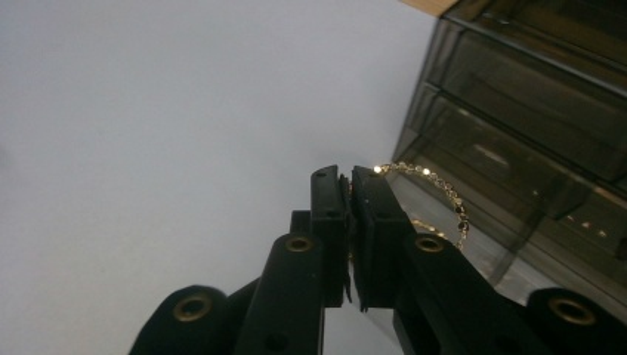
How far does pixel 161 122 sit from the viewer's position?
9.14 inches

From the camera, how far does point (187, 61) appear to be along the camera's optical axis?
10.35 inches

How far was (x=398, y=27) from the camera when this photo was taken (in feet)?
0.89

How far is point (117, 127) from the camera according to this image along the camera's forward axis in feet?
0.76

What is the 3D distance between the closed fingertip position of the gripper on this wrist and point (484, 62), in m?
0.08

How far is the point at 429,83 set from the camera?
0.474ft

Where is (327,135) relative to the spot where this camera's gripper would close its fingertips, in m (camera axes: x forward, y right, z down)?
(0.108, 0.001, -0.038)

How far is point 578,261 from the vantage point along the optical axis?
6.14 inches

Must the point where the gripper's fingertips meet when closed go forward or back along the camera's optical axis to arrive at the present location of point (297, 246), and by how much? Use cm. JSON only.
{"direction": "back", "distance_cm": 4.2}

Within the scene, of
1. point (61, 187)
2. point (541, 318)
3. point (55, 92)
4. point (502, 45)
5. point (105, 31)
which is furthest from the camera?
point (105, 31)

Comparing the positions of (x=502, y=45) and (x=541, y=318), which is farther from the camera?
(x=502, y=45)

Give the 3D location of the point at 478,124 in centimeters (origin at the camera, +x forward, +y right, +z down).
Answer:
(14.1, 7.3, -2.4)

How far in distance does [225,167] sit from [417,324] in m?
0.17

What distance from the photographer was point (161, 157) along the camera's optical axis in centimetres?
21.7

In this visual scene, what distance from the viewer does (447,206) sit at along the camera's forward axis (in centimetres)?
18.9

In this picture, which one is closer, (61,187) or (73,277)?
(73,277)

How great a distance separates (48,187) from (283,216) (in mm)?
158

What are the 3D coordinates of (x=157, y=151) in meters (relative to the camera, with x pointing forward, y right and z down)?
(0.219, -0.106, -0.018)

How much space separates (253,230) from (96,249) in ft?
0.30

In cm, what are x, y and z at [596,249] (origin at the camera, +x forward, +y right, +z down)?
(13.8, 12.3, 3.1)

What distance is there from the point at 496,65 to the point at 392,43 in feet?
0.52

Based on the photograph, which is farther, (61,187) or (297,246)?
(61,187)

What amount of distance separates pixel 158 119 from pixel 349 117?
0.454 feet

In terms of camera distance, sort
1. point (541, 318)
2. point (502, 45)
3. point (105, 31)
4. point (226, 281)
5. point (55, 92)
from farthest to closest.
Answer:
point (105, 31) > point (55, 92) > point (226, 281) > point (502, 45) > point (541, 318)

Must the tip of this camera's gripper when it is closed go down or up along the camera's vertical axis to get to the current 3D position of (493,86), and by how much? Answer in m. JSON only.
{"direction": "up", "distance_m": 0.044}

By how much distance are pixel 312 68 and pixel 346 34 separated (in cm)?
4.9

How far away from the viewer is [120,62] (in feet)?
0.87
